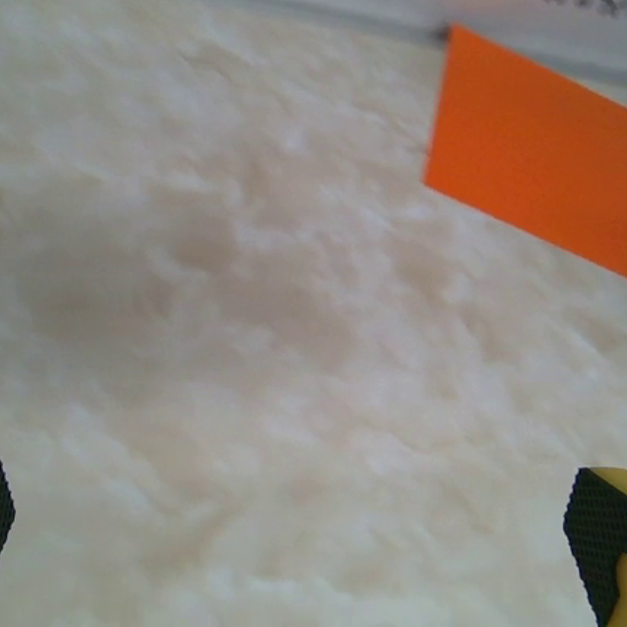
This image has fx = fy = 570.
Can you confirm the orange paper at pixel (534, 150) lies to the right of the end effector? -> Yes.
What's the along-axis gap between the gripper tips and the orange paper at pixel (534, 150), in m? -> 0.368 m more.
